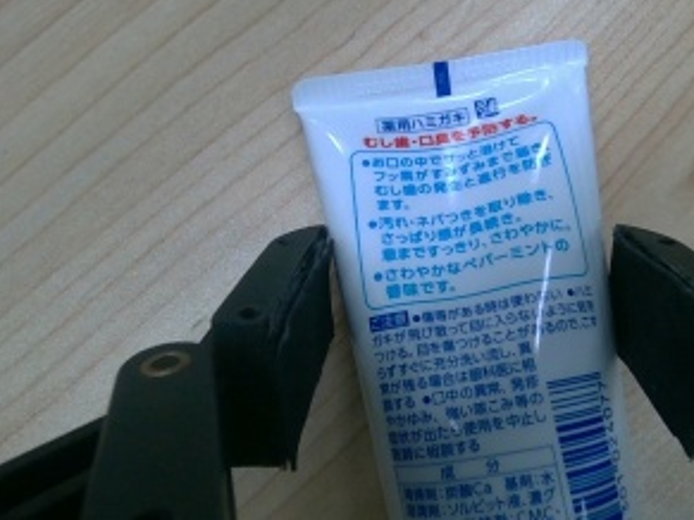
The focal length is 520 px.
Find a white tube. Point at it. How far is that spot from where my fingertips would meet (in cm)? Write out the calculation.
Where the fingertips would meet: pixel (459, 268), depth ≈ 11.4 cm
White tube: pixel (468, 294), depth ≈ 8.4 cm
Ahead = object depth − fingertip depth = 8.4 − 11.4 = -3.0 cm
Right of the fingertips ≈ -0.1 cm
Down from the fingertips ≈ 0.2 cm
Total distance = √(ahead² + right² + down²) = √((-3.0)² + (-0.1)² + 0.2²) = 3.0 cm
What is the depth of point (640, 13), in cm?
11.7
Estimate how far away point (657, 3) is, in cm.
11.7
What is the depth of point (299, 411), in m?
0.076
